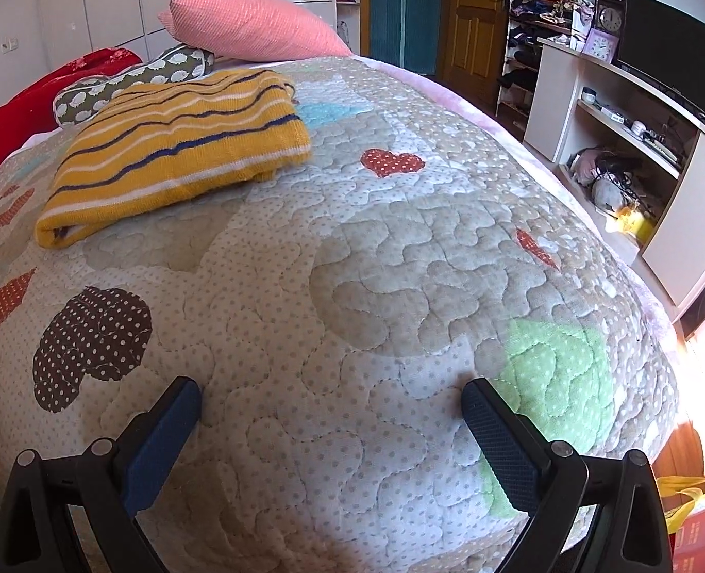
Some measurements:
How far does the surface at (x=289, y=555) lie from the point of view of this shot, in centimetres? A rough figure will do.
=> 8cm
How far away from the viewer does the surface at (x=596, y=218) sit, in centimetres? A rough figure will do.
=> 100cm
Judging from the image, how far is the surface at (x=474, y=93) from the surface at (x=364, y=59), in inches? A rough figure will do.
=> 92in
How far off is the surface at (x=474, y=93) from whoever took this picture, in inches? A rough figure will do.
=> 89in
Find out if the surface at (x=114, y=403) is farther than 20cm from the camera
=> No
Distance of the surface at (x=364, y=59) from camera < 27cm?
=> No
